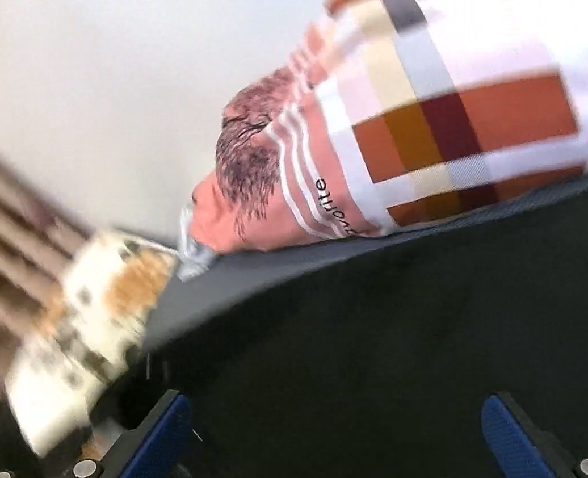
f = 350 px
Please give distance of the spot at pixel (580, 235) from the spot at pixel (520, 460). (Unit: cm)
20.7 cm.

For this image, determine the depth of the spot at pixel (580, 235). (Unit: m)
0.193 m.

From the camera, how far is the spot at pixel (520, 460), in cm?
6.5 cm.

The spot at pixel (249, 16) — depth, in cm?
37.5 cm.

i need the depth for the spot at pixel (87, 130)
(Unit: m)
0.673 m.

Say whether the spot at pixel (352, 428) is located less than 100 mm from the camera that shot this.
No.

